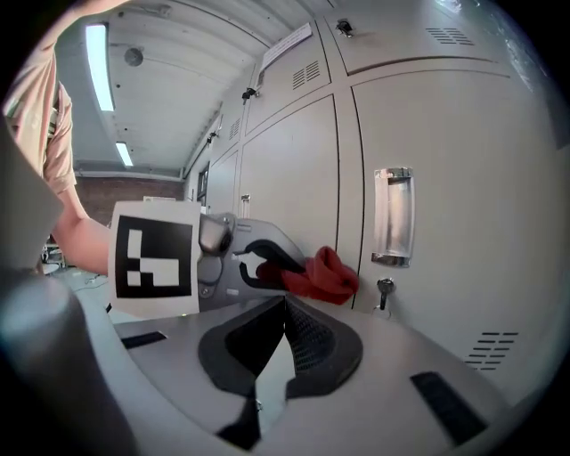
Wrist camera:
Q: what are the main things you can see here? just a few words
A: lockers, grippers, a cloth, a printed marker, ceiling lights, a person's arm
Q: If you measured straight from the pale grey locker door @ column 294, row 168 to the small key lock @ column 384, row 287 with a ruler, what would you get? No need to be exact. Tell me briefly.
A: It comes to 8 in.
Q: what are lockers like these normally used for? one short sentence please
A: they're used to store belongings or equipment securely.
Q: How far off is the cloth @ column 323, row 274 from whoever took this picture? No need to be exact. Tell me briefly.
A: Its depth is about 5 in.
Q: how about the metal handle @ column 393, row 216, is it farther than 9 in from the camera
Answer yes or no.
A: No.
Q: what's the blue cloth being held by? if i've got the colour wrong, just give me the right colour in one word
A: red
